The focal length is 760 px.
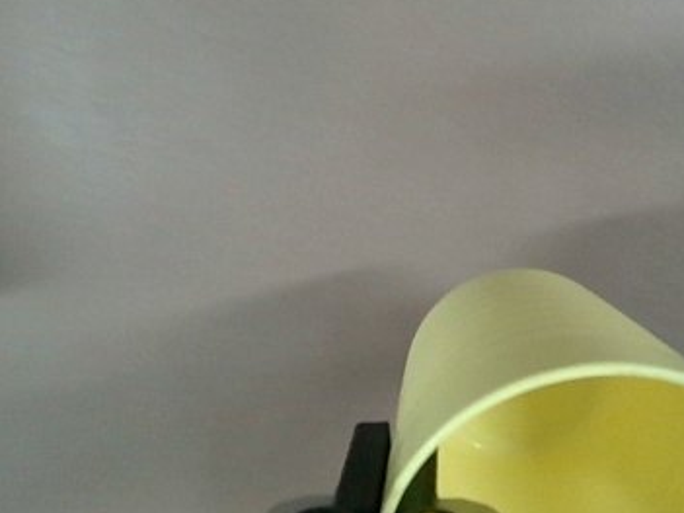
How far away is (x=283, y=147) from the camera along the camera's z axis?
267 mm

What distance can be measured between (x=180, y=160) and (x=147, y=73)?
1.24 inches

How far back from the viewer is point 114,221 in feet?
0.908

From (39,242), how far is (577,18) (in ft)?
0.670

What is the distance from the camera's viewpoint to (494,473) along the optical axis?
220 millimetres

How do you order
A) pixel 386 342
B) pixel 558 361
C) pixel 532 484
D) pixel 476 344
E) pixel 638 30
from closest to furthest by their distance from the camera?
pixel 558 361
pixel 476 344
pixel 532 484
pixel 638 30
pixel 386 342

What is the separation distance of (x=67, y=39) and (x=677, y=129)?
0.214 metres

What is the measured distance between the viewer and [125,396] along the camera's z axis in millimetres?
292

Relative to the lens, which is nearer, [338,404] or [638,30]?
[638,30]

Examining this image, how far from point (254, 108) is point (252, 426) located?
0.117 m

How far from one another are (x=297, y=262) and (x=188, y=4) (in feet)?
0.314

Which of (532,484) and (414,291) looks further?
(414,291)

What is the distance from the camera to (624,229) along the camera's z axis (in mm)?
266

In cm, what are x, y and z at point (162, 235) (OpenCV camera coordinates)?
(-6.2, -0.8, 27.7)

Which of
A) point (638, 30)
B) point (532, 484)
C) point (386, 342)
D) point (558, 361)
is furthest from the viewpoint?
point (386, 342)

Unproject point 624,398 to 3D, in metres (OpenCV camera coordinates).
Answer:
(0.079, 0.040, 0.204)

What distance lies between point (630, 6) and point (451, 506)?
18.9 cm

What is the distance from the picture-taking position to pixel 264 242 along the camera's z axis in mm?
275

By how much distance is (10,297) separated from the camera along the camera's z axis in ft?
0.936

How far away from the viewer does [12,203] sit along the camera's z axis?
277 millimetres

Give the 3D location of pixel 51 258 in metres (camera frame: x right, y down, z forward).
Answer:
(-0.101, 0.000, 0.281)

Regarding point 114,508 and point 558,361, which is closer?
point 558,361

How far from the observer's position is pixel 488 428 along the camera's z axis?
0.748 feet
